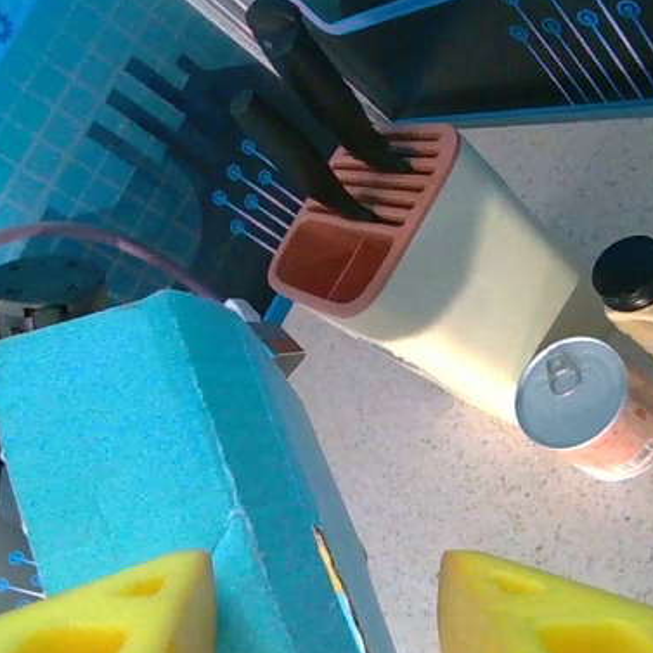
What sign is the tin can seen at (594, 413)'s horizontal offset from centre if leftward counts as positive, negative or positive? negative
If I draw an arrow from the gripper to the tin can seen at (594, 413), does it point left or right? right
If this photo were printed and then turned round through a half circle, which side would the knife block seen at (452, 274) be on, left or right? left
